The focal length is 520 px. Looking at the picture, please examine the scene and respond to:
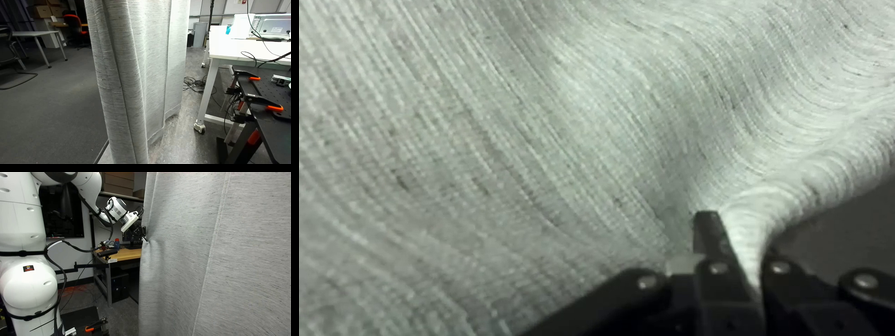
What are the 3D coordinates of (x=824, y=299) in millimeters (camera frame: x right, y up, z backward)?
(49, -28, -108)

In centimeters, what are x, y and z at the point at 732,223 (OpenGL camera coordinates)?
(4.1, -1.7, -15.3)

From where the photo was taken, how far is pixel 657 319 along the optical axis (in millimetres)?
117

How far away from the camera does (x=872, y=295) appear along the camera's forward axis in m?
0.11

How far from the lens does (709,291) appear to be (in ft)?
0.37

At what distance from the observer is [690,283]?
0.411 ft

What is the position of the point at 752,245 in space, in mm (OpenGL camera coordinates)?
(42, -21, -136)

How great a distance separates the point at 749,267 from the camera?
13.0 centimetres

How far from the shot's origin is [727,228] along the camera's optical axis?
0.15m

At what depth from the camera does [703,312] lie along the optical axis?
10.0cm

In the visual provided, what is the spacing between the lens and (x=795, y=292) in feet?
0.37

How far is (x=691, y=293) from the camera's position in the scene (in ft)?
0.39
